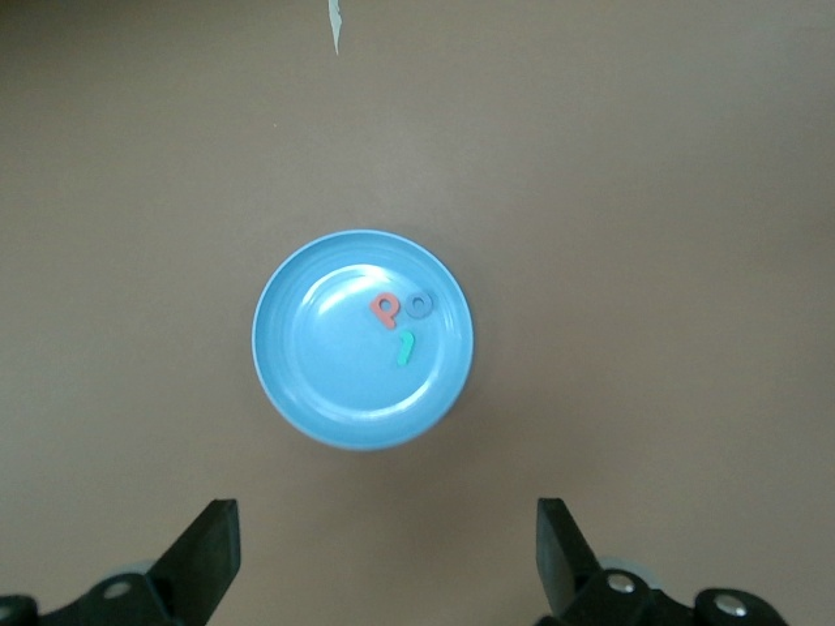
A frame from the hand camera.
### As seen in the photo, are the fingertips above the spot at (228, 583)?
Yes

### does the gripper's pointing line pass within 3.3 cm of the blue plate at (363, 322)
No

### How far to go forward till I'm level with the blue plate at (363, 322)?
12.2 in

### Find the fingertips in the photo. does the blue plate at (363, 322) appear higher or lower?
Higher

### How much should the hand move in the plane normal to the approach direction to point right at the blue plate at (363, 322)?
Left 1.7 in / up 1.2 in

